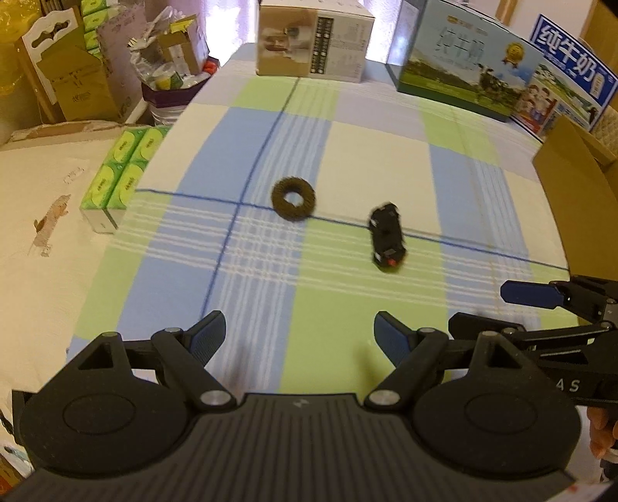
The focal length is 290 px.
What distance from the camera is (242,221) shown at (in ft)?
0.926

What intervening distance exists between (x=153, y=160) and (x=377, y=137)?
29.9 centimetres

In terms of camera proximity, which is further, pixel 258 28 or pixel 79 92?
pixel 79 92

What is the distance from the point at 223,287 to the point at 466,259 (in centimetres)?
25.6

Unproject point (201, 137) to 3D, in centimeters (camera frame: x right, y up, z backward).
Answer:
(-12.9, 14.2, -34.2)

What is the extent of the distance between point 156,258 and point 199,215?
0.062 m

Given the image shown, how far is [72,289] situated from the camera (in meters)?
0.481

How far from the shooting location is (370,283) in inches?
10.25

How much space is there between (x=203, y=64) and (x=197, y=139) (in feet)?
2.536

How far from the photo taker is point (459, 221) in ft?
1.018

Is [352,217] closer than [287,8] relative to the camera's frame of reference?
Yes

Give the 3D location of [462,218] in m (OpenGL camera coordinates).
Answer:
(0.199, 0.034, -0.314)

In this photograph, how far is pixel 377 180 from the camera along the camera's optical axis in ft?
1.077

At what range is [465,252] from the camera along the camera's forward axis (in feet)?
0.944

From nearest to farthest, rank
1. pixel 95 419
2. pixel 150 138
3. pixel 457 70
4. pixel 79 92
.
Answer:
pixel 95 419 → pixel 457 70 → pixel 150 138 → pixel 79 92

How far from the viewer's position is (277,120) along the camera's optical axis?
37.0 cm

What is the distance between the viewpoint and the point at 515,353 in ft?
0.230
